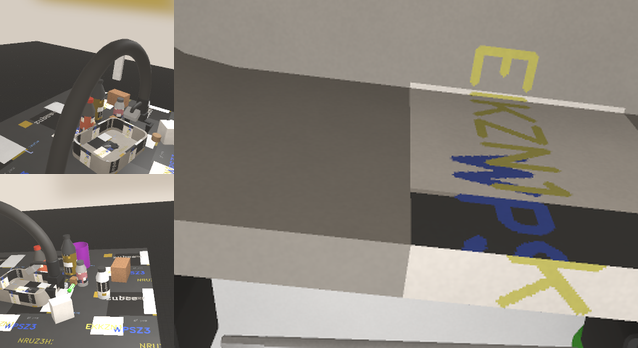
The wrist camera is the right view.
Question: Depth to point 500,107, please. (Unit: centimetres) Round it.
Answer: Point 500,107 sits about 12 cm away.

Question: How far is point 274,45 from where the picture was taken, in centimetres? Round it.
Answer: Estimated at 12 cm.

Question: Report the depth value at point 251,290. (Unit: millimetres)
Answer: Around 146 mm.

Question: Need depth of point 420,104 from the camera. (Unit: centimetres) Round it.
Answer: Close to 11 cm.

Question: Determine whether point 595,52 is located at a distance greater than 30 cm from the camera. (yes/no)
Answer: No.

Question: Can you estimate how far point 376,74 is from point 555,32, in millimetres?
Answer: roughly 34 mm

